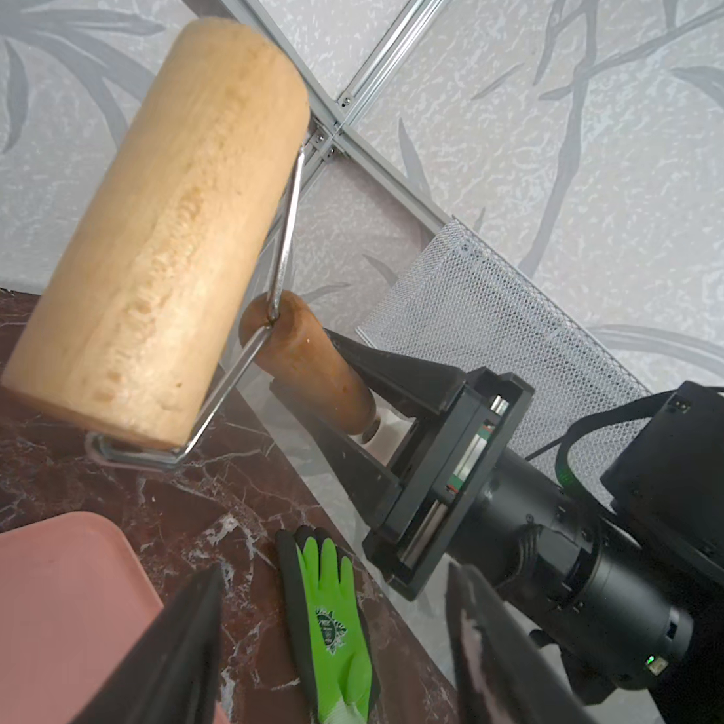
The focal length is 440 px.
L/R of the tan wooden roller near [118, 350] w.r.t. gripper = left
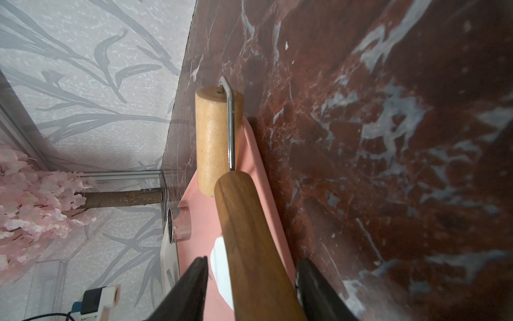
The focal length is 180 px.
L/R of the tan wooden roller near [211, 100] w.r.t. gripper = left
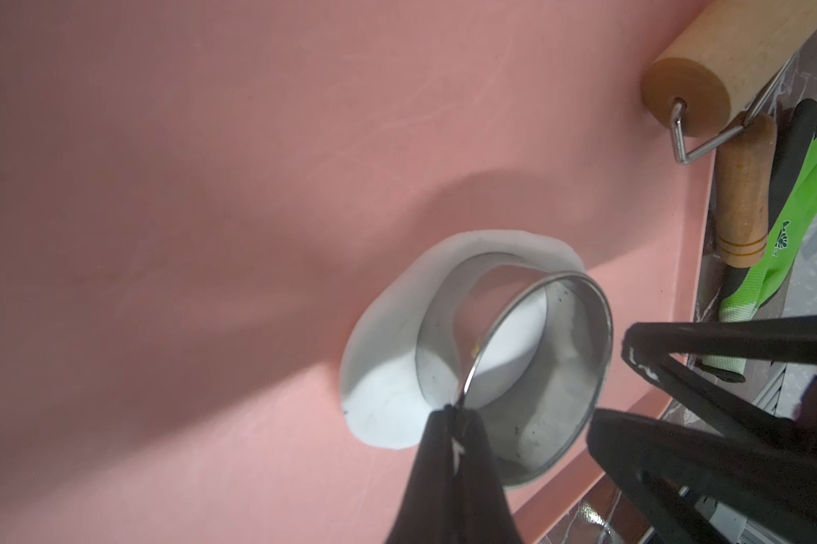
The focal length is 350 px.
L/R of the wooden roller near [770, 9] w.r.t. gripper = right
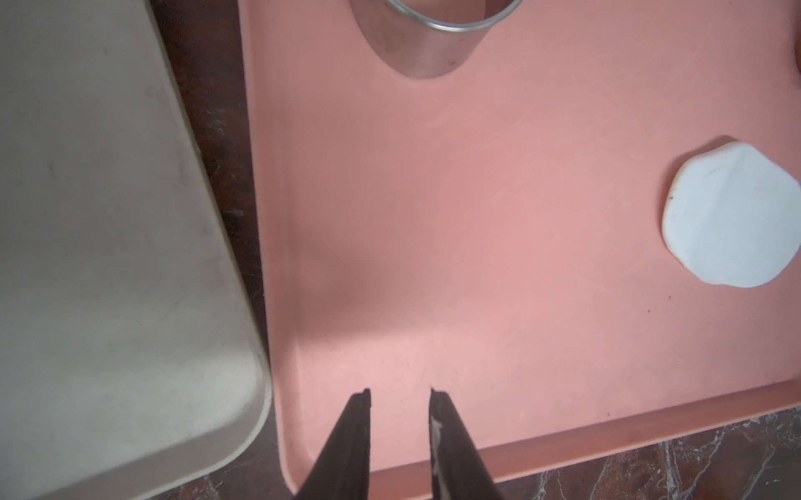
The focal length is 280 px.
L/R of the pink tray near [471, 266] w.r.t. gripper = right
